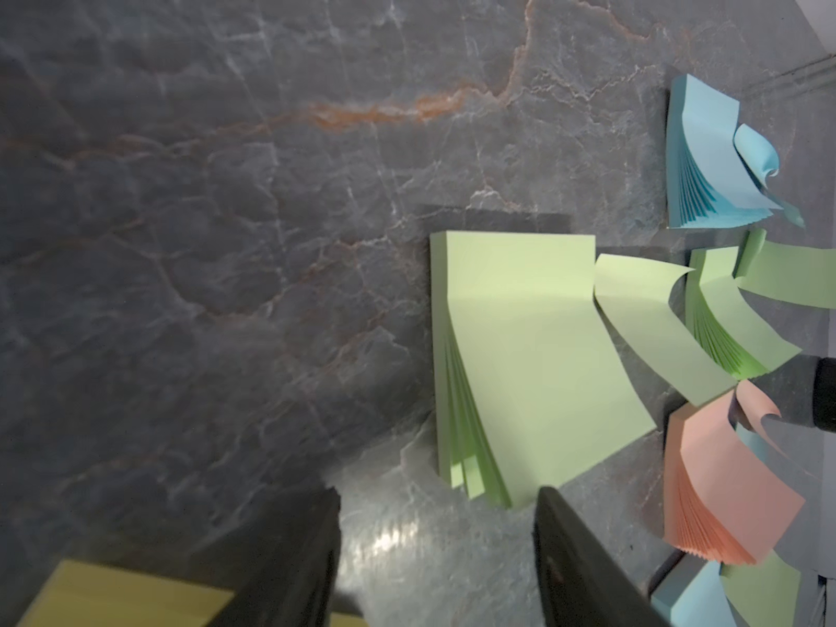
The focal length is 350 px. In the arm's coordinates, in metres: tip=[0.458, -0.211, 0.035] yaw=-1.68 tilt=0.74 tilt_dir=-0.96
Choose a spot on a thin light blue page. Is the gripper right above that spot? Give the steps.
Thin light blue page: pixel (687, 597)
Going straight down, the gripper lands at: (399, 484)
Gap right in the image: about 0.185 m
Gap up in the image: about -0.109 m
Image right, in the arm's axes = (cos(yaw), sin(yaw)) = (cos(-1.68), sin(-1.68)) = (-0.109, -0.994)
Image up, in the arm's axes = (-sin(yaw), cos(yaw)) = (0.994, -0.109)
Move = gap right * image right + gap up * image up = 0.185 * (-0.109, -0.994) + (-0.109) * (0.994, -0.109) = (-0.129, -0.172) m
Target = tip + move = (0.458, -0.211) + (-0.129, -0.172) = (0.329, -0.383) m
Length of the move = sqrt((-0.129)^2 + (-0.172)^2) = 0.215 m
Lined up (within 0.02 m)? 0.215 >= 0.02, so no
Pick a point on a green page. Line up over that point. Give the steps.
Green page: pixel (635, 281)
Going straight down, the gripper lands at: (399, 484)
Gap right in the image: about 0.129 m
Gap up in the image: about 0.061 m
Image right, in the arm's axes = (cos(yaw), sin(yaw)) = (cos(-1.68), sin(-1.68)) = (-0.109, -0.994)
Image up, in the arm's axes = (-sin(yaw), cos(yaw)) = (0.994, -0.109)
Move = gap right * image right + gap up * image up = 0.129 * (-0.109, -0.994) + 0.061 * (0.994, -0.109) = (0.047, -0.135) m
Target = tip + move = (0.458, -0.211) + (0.047, -0.135) = (0.505, -0.346) m
Length of the move = sqrt(0.047^2 + (-0.135)^2) = 0.143 m
Already lined up (within 0.02 m)? 0.143 >= 0.02, so no
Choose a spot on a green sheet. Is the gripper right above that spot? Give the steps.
Green sheet: pixel (785, 273)
Going straight down, the gripper lands at: (399, 484)
Gap right in the image: about 0.316 m
Gap up in the image: about 0.073 m
Image right, in the arm's axes = (cos(yaw), sin(yaw)) = (cos(-1.68), sin(-1.68)) = (-0.109, -0.994)
Image up, in the arm's axes = (-sin(yaw), cos(yaw)) = (0.994, -0.109)
Move = gap right * image right + gap up * image up = 0.316 * (-0.109, -0.994) + 0.073 * (0.994, -0.109) = (0.038, -0.322) m
Target = tip + move = (0.458, -0.211) + (0.038, -0.322) = (0.496, -0.533) m
Length of the move = sqrt(0.038^2 + (-0.322)^2) = 0.324 m
Lined up (within 0.02 m)? 0.324 >= 0.02, so no
